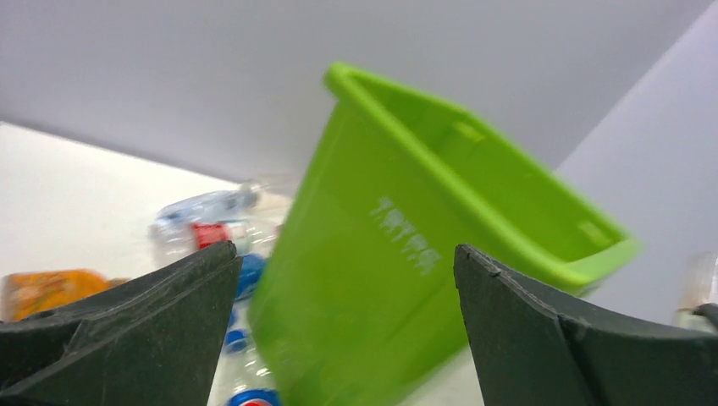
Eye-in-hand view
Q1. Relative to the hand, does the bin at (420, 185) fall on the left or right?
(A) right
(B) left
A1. (A)

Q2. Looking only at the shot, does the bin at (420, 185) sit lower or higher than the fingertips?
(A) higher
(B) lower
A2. (A)

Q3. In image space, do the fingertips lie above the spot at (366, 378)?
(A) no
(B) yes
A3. (B)

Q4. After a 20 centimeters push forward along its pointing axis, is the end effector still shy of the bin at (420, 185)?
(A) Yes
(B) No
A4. (B)

